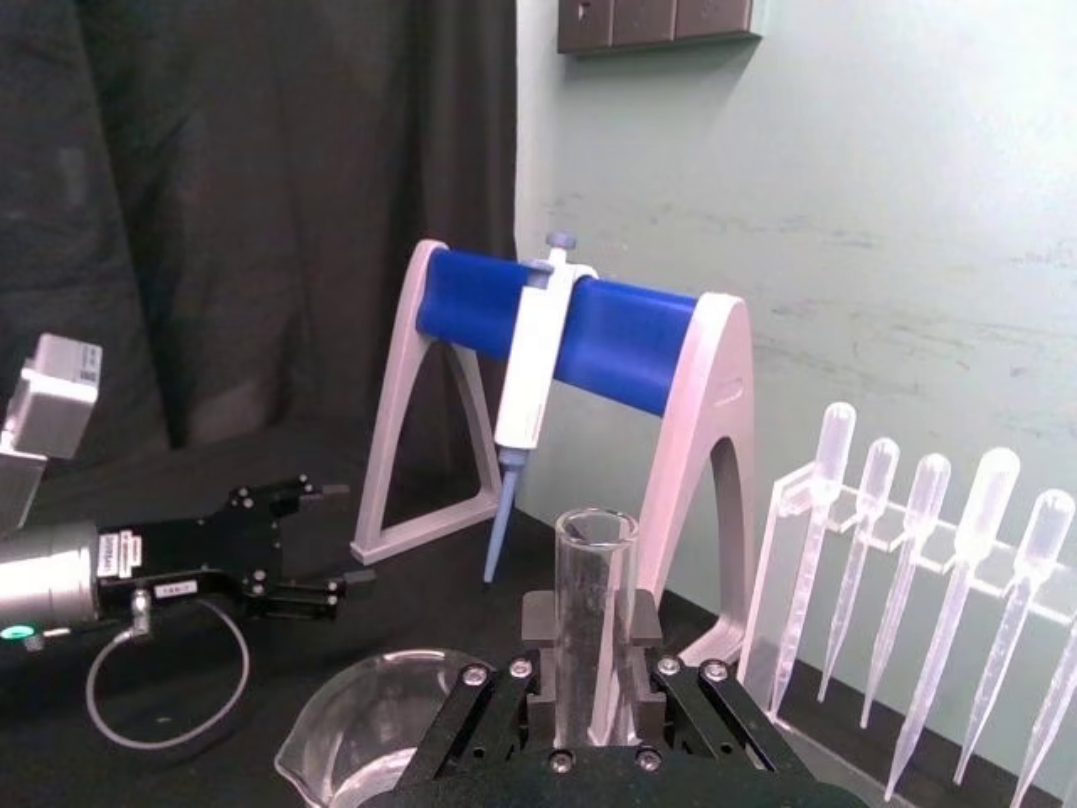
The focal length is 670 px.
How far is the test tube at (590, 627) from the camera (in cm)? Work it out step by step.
Physical span ~ 1.6 cm
Opposite edges: (557, 627), (630, 627)
Span in pixels = 630 - 557 = 73 px
Distance = focal length * physical span / span in pixels = 670 * 1.6 / 73 = 14.7 cm
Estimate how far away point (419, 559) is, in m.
0.60
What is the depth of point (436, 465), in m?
0.77
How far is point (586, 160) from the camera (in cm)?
87.9
